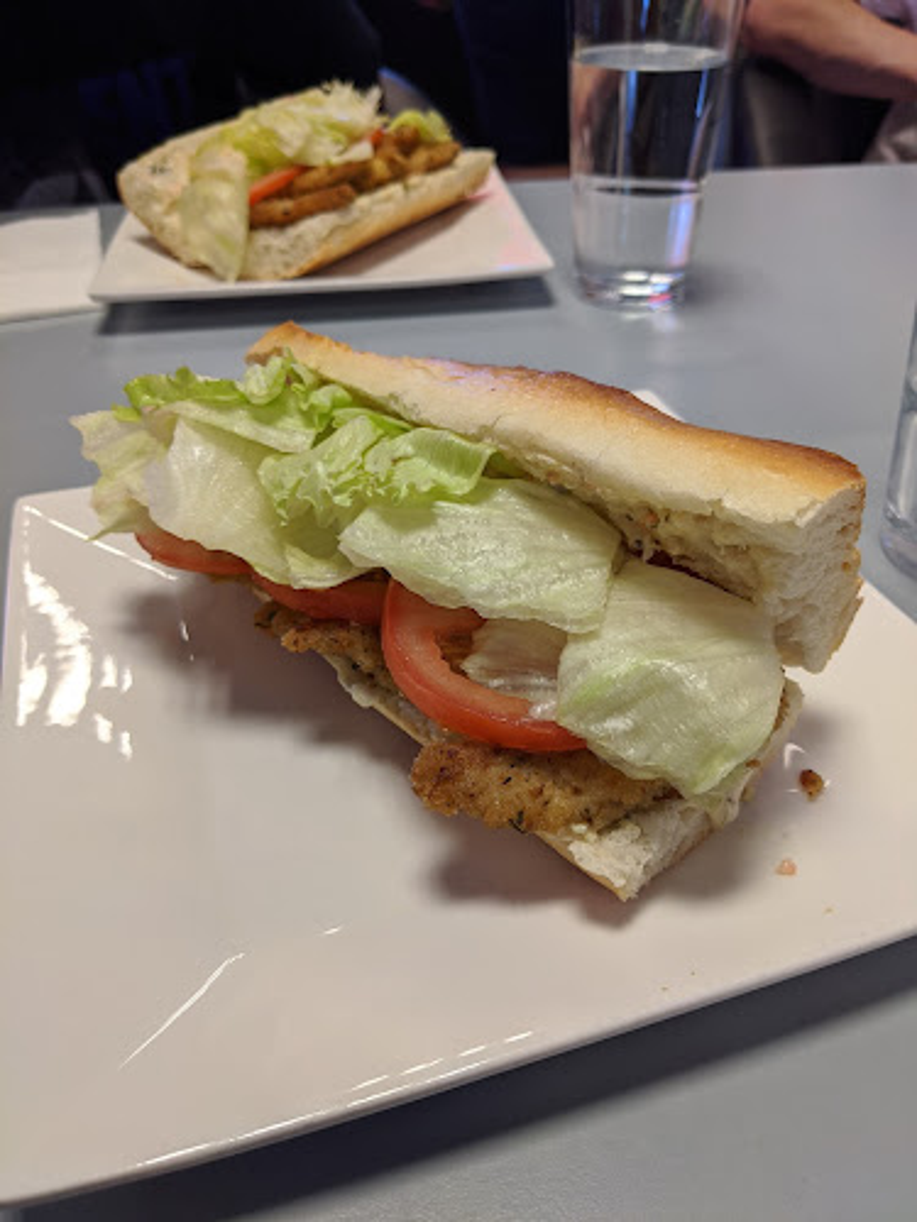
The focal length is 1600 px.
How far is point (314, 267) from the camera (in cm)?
72.8
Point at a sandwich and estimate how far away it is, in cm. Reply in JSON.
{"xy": [507, 573], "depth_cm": 40.3}
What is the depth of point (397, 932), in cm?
37.8
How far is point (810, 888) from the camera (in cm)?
37.9
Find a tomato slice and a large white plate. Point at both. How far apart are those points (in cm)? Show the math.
Tomato slice: pixel (453, 687), depth ≈ 40.0 cm
Large white plate: pixel (368, 270), depth ≈ 74.4 cm
Gap in the image plane ≈ 18.3 cm
Depth gap = 74.4 - 40.0 = 34.4 cm
Distance = √(gap in the image plane² + depth gap²) = √(18.3² + 34.4²) = 39.0 cm
